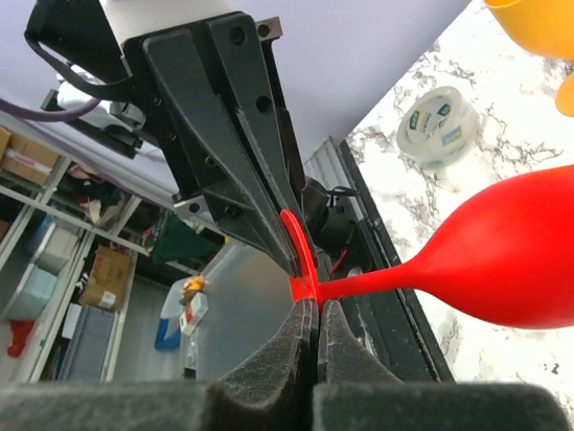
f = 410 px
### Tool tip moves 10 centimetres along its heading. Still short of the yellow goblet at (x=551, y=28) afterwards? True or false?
True.

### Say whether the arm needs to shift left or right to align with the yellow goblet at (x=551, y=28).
Right.

